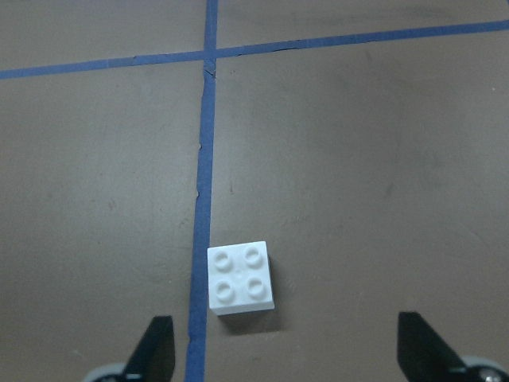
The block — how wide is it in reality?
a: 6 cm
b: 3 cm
b: 3 cm
